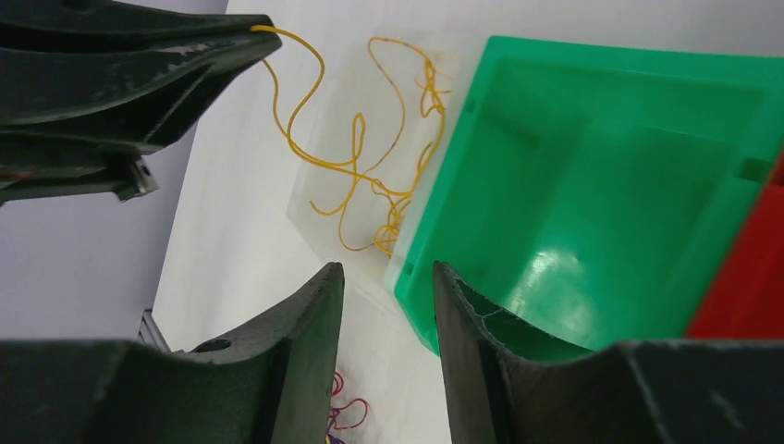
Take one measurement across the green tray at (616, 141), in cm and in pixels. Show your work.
Actual span ≈ 12.2 cm
Opposite edges: (433, 192), (744, 216)
Span in pixels = √((744 − 433)² + (216 − 192)²) = 312 px
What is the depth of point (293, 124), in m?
0.444
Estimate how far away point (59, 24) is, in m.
0.127
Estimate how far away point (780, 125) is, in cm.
12.3
